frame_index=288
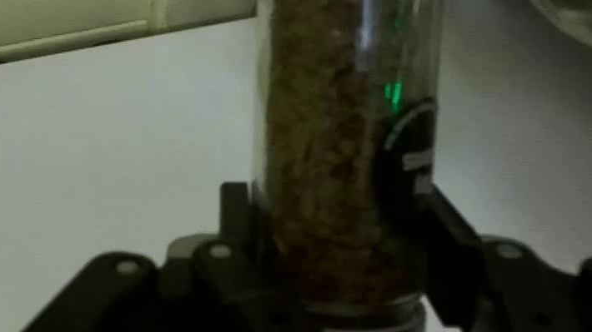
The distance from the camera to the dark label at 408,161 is 134 mm.
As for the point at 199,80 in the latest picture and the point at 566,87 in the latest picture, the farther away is the point at 566,87 in the latest picture.
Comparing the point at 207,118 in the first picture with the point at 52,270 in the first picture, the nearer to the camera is the point at 52,270 in the first picture.
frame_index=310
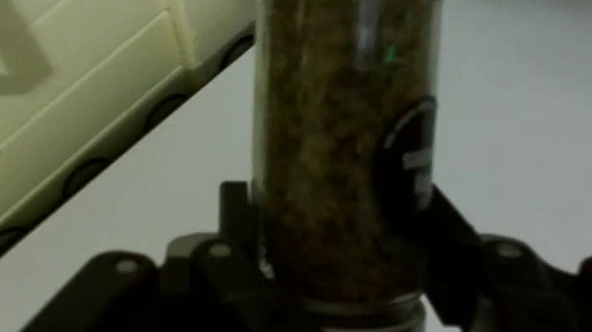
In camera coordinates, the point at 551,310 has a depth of 106 mm.
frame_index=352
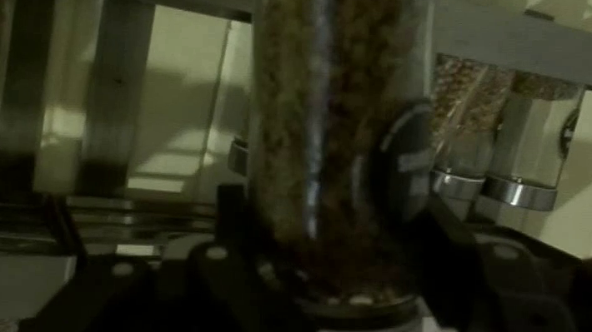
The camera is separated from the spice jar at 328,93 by 138 mm.
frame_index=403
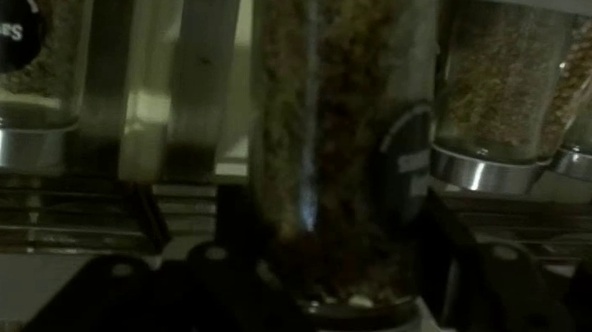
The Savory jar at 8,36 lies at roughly 181 mm from the camera.
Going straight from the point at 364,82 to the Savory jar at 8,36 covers 115 mm.
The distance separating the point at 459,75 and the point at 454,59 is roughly 7 mm.
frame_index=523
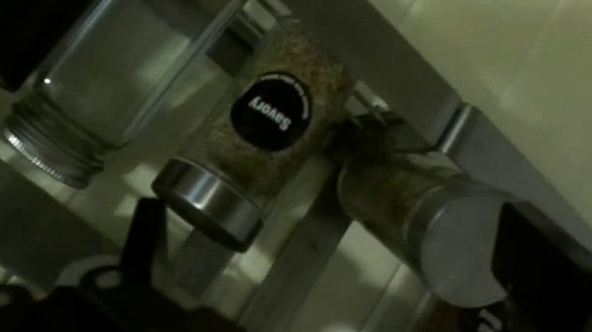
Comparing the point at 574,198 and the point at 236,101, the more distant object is the point at 574,198.
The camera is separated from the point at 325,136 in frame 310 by 138 mm.
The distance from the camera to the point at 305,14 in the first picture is 128 mm.
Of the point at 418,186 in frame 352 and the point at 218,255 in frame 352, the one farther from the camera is the point at 418,186 in frame 352.
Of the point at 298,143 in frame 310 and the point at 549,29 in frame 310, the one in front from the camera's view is the point at 298,143 in frame 310.
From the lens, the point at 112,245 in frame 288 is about 362 mm away.
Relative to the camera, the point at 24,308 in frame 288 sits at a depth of 327 mm.
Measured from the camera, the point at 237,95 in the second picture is 527 mm away.
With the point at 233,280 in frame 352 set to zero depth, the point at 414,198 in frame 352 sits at 37 mm.
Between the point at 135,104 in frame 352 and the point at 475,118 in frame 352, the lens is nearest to the point at 135,104 in frame 352.
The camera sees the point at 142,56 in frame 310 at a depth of 547 mm.
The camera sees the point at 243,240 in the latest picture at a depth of 225 mm.
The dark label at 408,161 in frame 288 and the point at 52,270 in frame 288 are 274 mm apart.
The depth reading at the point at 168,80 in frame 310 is 602 mm.
